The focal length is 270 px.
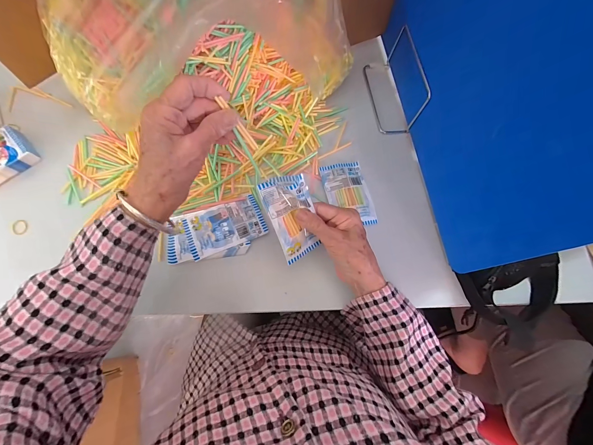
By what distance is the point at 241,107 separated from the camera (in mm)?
428

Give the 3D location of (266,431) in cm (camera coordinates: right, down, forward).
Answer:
(-2.5, 17.6, 22.6)

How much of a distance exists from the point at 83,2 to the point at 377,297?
0.559 m

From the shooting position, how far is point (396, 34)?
0.450 metres

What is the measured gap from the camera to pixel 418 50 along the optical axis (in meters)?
0.405

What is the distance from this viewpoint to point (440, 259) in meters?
0.382

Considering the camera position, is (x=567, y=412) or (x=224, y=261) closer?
(x=224, y=261)

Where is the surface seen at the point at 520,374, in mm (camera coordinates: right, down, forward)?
(430, 291, 515)

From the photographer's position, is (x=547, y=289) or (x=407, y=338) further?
(x=547, y=289)

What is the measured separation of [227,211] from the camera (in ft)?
1.255

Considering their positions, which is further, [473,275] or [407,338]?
[473,275]

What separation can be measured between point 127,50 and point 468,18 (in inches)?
18.30

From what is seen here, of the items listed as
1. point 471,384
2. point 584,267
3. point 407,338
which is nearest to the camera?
point 407,338

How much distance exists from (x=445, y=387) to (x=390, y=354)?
6.7 centimetres

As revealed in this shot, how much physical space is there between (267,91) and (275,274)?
287 mm

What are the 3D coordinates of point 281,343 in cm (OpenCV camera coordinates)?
(-2.1, 17.3, 38.3)

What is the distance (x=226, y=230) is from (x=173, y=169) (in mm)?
156

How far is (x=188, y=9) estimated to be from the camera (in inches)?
15.91

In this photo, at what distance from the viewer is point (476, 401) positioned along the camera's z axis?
30.8 cm

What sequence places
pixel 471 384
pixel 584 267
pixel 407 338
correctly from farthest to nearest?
pixel 471 384 → pixel 584 267 → pixel 407 338

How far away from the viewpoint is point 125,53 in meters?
0.396

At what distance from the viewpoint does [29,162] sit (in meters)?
0.404

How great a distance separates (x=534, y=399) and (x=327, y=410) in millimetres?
488
